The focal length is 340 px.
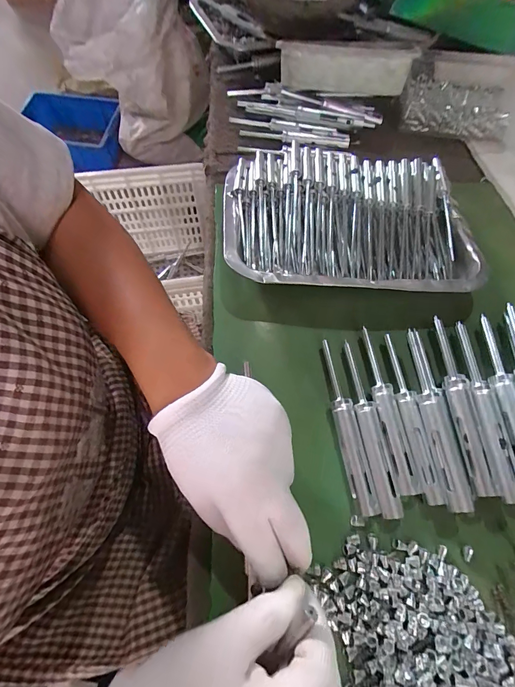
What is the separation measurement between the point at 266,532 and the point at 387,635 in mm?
117

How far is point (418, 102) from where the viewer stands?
0.456m

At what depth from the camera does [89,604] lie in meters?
0.347

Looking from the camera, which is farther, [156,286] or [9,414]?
[156,286]

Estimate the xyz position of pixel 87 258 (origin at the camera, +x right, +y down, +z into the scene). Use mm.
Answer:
(-133, -66, 264)

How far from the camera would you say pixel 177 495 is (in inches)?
17.11

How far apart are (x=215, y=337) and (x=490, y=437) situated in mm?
244

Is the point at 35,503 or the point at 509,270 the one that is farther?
the point at 509,270

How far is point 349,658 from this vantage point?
0.222m

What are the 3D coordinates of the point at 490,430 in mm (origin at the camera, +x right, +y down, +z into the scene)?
(181, 68, 264)

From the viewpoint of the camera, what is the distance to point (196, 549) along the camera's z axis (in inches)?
10.07

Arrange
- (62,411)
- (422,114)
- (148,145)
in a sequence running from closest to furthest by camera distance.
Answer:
(62,411) → (422,114) → (148,145)

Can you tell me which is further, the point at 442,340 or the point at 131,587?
the point at 131,587

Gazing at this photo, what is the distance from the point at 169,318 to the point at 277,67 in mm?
432

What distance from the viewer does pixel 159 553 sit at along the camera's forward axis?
0.368 m

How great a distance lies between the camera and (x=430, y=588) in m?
0.238

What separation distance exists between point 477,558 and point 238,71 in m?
0.652

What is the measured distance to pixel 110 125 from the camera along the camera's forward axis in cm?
115.3

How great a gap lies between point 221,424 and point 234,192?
261mm

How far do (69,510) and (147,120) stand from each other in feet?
3.940

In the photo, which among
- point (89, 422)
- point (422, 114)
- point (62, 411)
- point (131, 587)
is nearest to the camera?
point (62, 411)

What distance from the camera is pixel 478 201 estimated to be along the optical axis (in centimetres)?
41.3

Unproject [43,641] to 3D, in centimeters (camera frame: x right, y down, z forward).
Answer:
(-20.8, 29.0, 33.0)
